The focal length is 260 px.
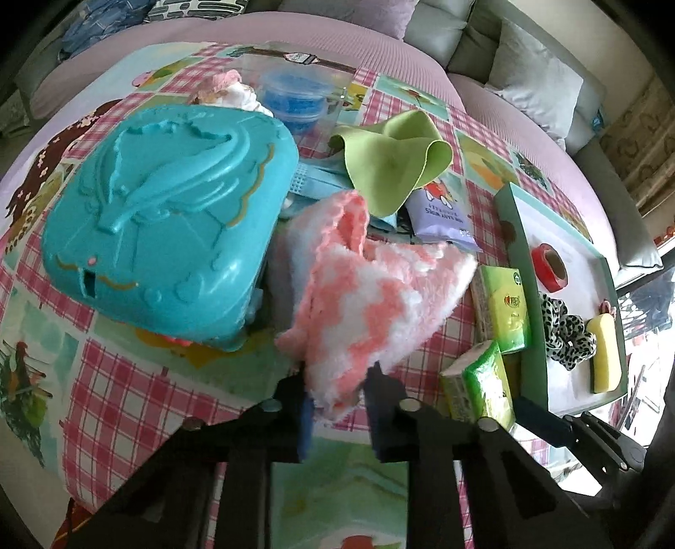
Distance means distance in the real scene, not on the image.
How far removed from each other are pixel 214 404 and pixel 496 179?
0.36 metres

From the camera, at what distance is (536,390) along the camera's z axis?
14.0 cm

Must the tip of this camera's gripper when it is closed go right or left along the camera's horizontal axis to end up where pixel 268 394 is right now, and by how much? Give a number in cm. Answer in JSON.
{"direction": "left", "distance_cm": 3.4}

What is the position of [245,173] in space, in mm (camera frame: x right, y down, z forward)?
(-24, -31, 61)

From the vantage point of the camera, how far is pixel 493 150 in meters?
0.30

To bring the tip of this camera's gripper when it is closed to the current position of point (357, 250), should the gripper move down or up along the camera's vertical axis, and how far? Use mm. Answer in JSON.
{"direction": "up", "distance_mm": 53}

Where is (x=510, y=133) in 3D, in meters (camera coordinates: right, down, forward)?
(0.387, -0.350, 0.400)

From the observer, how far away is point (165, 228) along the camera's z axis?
5.0 centimetres

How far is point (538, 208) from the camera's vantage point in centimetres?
22.6

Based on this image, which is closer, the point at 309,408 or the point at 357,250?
the point at 309,408

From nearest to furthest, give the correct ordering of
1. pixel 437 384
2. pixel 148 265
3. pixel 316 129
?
pixel 148 265
pixel 437 384
pixel 316 129

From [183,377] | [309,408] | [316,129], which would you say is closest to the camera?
[309,408]

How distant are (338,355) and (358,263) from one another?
1.34 inches

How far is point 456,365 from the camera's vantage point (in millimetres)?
137

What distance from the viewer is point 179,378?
4.35 inches

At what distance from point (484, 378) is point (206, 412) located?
147 millimetres

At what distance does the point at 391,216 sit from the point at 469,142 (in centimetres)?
24.3

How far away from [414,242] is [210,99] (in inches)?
6.46

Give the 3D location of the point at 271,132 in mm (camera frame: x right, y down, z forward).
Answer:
(-21, -50, 69)

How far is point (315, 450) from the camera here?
11.4 cm

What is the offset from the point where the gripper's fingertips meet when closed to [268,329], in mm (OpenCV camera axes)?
(-35, -15, 3)

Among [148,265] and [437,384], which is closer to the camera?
[148,265]

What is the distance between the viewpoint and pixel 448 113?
0.30 metres

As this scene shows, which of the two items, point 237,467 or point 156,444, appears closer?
point 237,467

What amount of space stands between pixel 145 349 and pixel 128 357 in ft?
0.04

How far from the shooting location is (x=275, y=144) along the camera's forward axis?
0.07m

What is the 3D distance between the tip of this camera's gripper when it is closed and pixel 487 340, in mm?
106
